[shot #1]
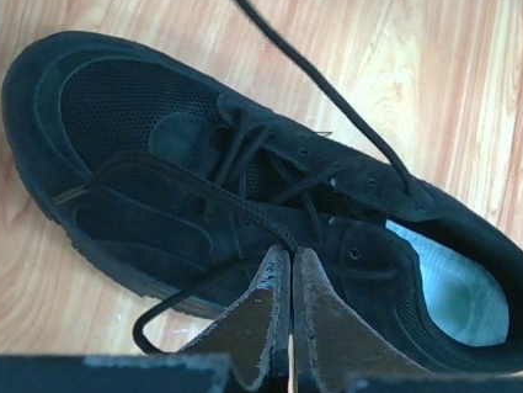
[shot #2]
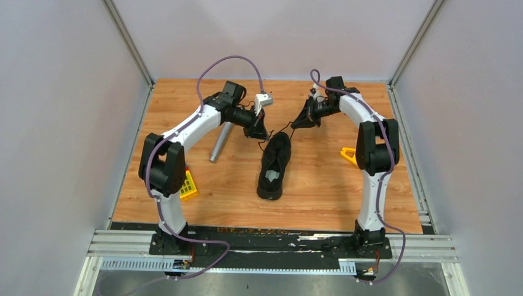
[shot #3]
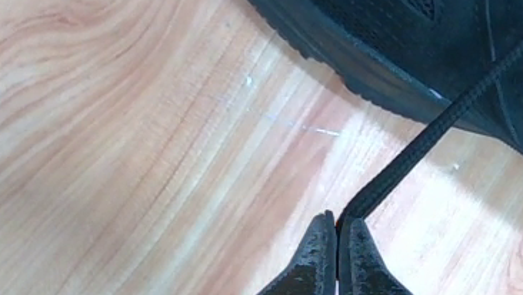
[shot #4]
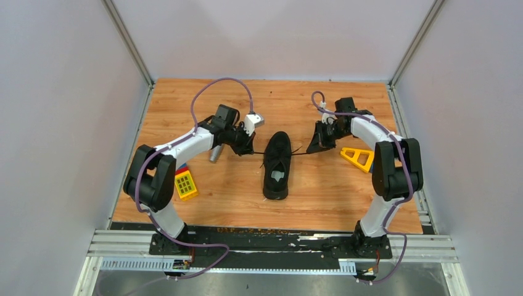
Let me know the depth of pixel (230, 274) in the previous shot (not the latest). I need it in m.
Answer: It's 0.216 metres away.
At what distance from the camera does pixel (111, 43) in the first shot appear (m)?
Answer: Close to 0.223 metres.
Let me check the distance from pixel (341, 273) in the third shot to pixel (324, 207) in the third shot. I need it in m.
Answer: Around 0.109 metres.
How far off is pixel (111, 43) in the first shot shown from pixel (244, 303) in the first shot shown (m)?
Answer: Looks like 0.158 metres.
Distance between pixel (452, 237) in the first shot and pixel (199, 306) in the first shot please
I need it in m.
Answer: About 0.127 metres apart.
